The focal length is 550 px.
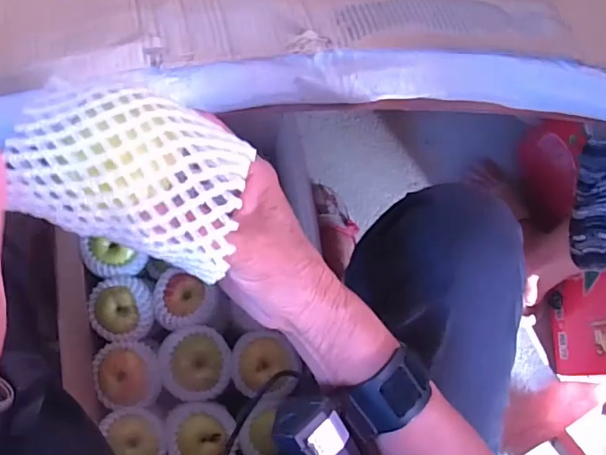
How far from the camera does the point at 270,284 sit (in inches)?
10.37

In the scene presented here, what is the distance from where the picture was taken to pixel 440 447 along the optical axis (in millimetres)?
291

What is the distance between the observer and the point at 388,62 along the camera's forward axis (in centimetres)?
43.3

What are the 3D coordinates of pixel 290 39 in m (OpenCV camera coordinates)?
(-0.001, -0.148, 0.423)

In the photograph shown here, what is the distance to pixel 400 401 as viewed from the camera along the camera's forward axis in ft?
0.932

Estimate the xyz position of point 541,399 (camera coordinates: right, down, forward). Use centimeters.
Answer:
(40.6, 24.0, 81.3)

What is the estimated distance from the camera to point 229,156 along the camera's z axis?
0.242 metres

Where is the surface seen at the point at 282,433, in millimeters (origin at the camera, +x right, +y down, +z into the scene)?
(-8, 104, 270)

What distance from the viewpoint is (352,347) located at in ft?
0.945

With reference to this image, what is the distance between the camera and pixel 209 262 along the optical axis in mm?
235

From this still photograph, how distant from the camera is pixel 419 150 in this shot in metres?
0.886

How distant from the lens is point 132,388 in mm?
580
